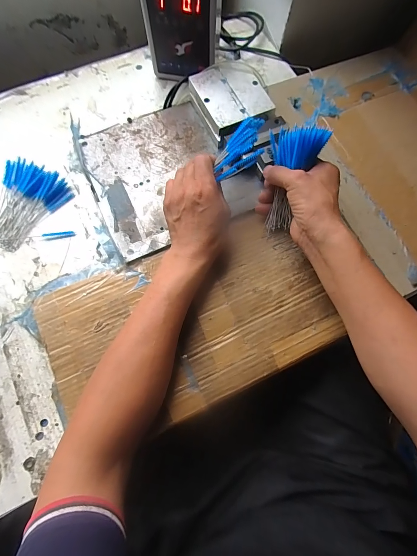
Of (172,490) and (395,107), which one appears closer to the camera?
(172,490)

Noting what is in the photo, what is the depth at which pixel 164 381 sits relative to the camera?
1.038 feet

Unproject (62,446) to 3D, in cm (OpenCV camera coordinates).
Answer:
(-13.8, 15.9, 26.1)

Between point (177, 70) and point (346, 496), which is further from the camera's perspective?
point (177, 70)

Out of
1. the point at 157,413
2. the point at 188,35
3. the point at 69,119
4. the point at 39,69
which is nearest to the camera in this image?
the point at 157,413

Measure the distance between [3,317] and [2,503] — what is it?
21.3 centimetres

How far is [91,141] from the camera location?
1.443ft

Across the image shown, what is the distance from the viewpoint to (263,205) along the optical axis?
39.2cm

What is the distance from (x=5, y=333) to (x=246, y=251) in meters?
0.341

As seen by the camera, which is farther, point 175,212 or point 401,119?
point 401,119

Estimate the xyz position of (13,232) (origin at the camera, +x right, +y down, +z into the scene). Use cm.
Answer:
(-28.5, -6.6, 40.1)

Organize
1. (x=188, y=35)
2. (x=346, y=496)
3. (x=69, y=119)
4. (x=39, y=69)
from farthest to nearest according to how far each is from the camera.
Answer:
1. (x=39, y=69)
2. (x=69, y=119)
3. (x=188, y=35)
4. (x=346, y=496)

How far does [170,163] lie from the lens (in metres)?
0.429

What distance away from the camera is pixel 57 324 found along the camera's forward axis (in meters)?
0.360

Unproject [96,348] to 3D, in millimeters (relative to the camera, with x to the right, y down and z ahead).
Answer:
(-144, 91, 354)

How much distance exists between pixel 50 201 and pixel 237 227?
0.285 metres

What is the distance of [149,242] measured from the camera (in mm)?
389

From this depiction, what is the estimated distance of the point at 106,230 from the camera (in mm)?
402

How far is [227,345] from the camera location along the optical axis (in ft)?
1.174

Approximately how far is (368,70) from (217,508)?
77.6 centimetres

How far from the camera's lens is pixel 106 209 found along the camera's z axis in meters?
0.406

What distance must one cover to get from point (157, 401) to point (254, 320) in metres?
0.155

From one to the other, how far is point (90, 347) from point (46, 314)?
7.4 centimetres
